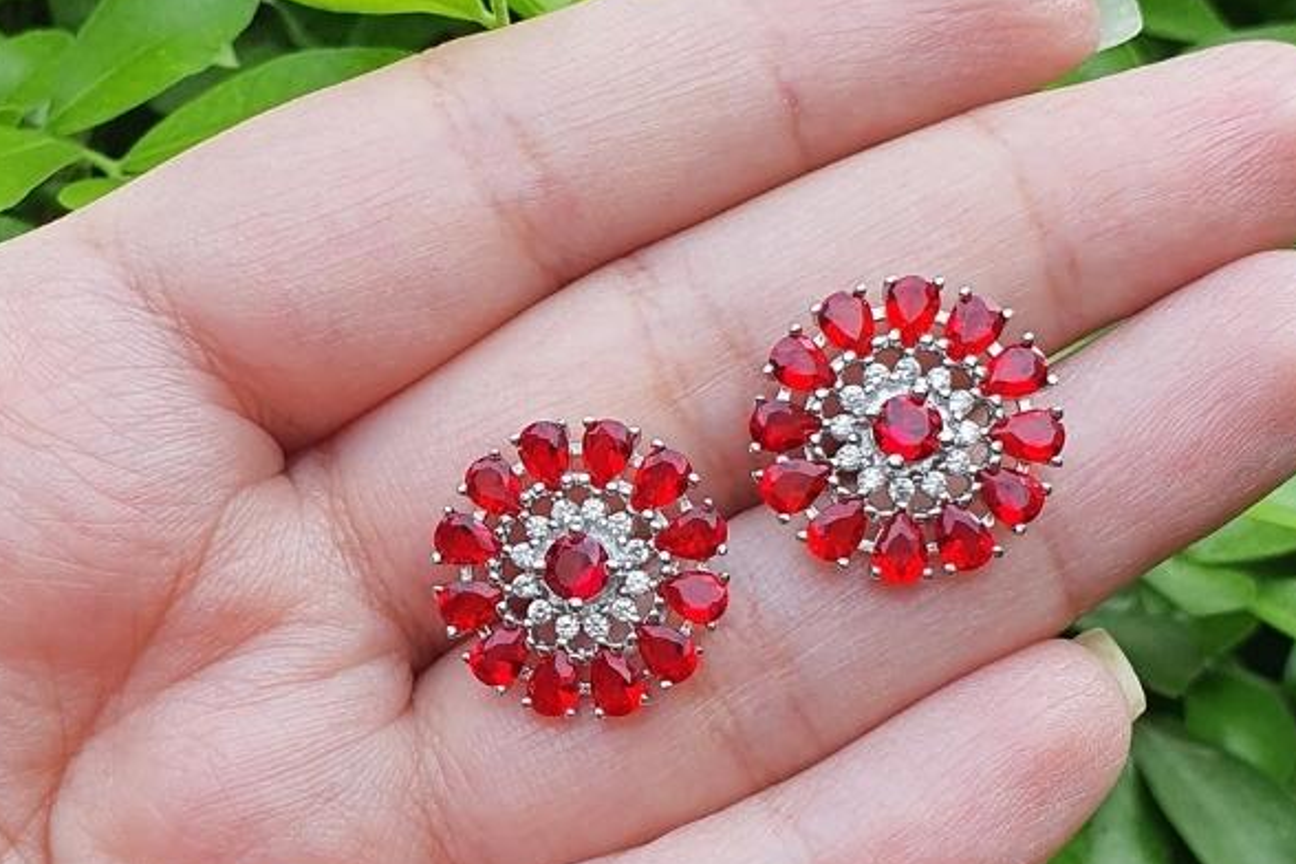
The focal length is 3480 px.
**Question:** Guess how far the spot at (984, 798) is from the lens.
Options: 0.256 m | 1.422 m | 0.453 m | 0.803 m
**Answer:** 0.256 m

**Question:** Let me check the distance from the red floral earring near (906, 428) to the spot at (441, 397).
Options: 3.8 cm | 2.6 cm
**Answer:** 3.8 cm

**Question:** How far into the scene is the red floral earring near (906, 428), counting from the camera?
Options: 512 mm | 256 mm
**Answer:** 256 mm

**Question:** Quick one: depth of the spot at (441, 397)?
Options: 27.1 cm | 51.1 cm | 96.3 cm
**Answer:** 27.1 cm

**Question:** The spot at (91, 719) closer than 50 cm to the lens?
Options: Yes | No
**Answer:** Yes

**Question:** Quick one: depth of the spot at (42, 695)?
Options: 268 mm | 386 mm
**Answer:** 268 mm

